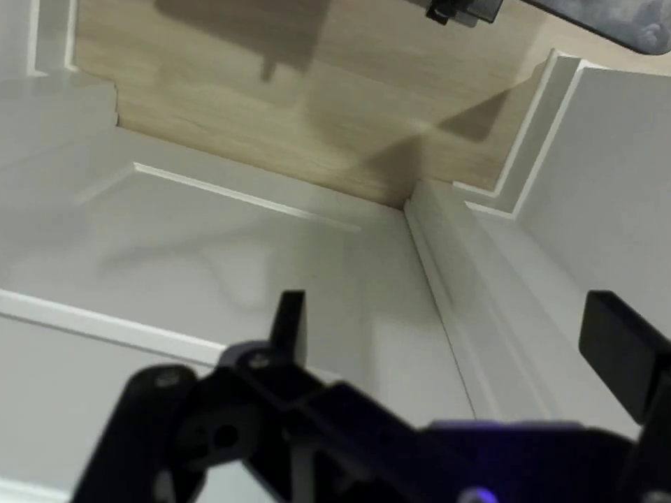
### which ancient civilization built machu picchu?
the inca built machu picchu in the 15th century.

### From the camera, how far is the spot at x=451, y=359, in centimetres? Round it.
73 cm

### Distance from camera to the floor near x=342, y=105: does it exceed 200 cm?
no

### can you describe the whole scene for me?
it's a tilted view of white panelled surfaces and trim meeting a light wood-look floor, with shadows falling across them. parts of a black gripper fill the bottom of the view, with a small bluish-purple glow on it. at the top there's a small black fitting and part of a dark grey panel with a rounded corner.

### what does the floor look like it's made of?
light wood or wood-look laminate

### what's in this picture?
a black gripper is in front of what looks like a white panelled door, with a pale wood-look floor beyond it.

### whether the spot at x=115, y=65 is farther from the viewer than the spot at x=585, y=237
yes

